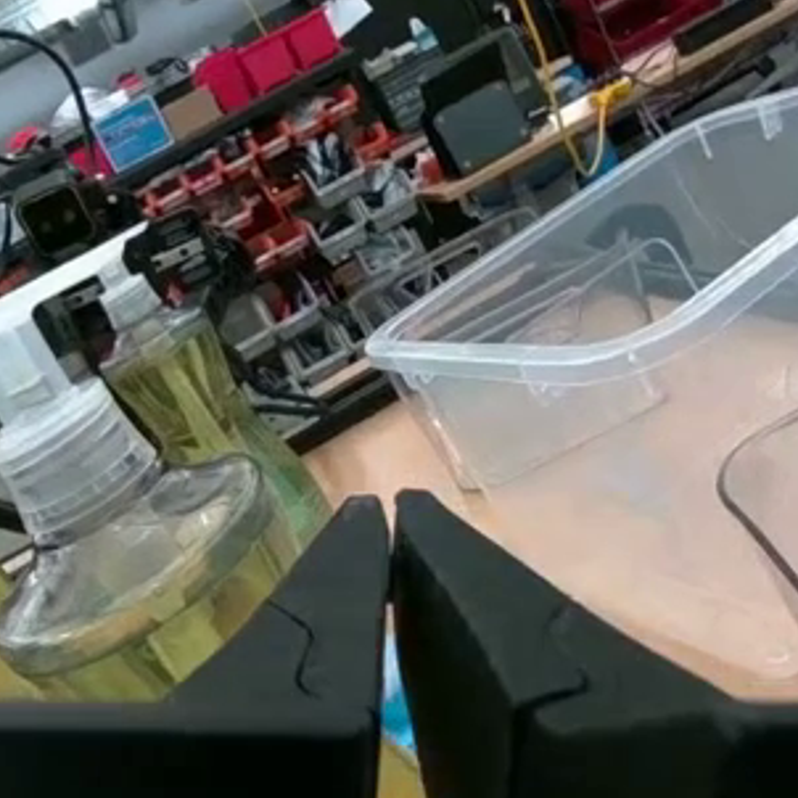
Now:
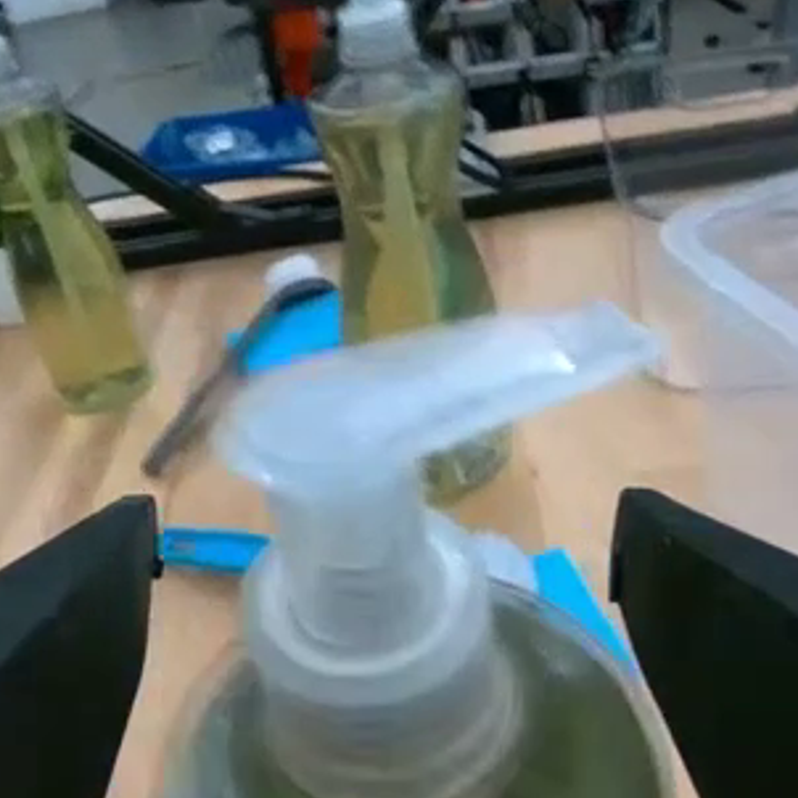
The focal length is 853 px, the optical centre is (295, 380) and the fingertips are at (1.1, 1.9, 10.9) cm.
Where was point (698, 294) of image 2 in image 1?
[414, 377]
